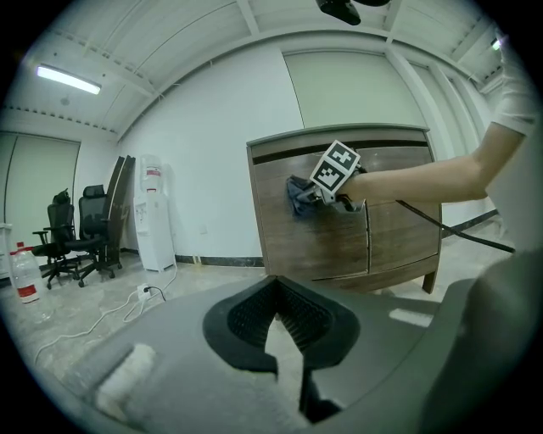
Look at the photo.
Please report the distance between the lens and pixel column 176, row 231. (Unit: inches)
~49.0 inches.
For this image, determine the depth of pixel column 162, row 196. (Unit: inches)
~45.9 inches.
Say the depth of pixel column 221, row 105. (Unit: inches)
~40.8 inches.
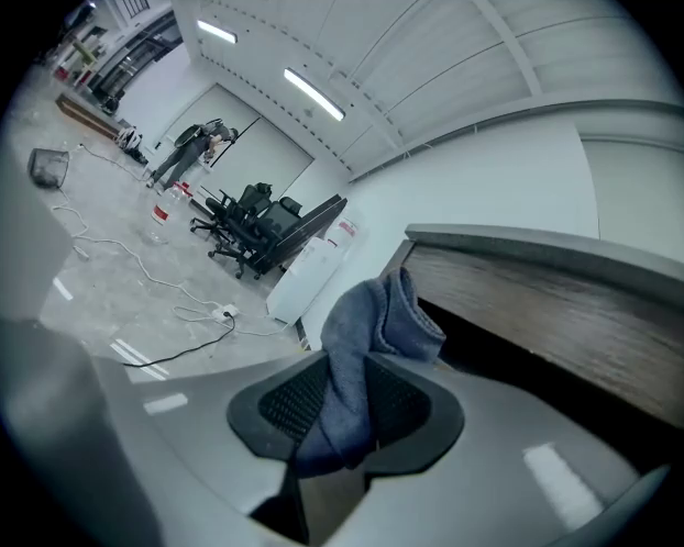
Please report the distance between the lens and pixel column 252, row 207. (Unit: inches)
~86.3 inches.
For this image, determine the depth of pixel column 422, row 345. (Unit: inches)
~3.7 inches.
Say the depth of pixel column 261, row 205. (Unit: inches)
~92.1 inches.
